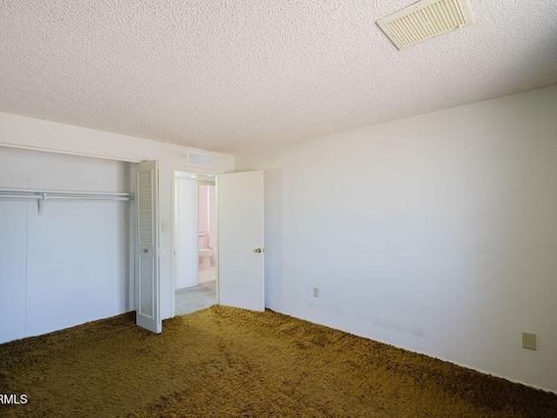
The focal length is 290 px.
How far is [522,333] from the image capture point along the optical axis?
2.37 meters

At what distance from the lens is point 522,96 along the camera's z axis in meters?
2.37

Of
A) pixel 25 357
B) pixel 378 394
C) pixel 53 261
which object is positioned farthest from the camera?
pixel 53 261

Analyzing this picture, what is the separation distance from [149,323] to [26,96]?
2.57 metres

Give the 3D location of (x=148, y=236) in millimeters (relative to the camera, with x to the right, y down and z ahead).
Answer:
(-1572, 329, 3411)

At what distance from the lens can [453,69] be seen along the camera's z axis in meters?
1.95

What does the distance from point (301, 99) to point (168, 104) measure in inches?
44.5

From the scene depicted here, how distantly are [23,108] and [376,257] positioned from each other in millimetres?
3639

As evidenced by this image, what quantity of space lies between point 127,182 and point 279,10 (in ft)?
11.3

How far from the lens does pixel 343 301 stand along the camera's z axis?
11.2 feet

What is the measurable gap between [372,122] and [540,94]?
4.24 feet

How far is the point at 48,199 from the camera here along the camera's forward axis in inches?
127

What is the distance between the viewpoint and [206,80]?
201cm

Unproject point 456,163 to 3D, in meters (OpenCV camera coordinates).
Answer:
(1.61, -0.41, 2.67)

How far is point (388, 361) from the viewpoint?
2.72 metres

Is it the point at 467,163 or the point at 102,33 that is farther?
the point at 467,163

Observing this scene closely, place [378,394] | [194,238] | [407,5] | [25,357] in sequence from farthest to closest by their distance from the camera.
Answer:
[194,238]
[25,357]
[378,394]
[407,5]

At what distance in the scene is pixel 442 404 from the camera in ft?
7.01

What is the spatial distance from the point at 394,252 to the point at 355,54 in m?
2.02

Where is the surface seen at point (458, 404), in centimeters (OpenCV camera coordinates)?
(130, 142, 213)

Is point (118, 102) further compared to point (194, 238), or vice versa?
point (194, 238)

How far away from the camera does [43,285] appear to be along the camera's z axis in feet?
10.5

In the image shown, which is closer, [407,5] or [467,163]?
[407,5]
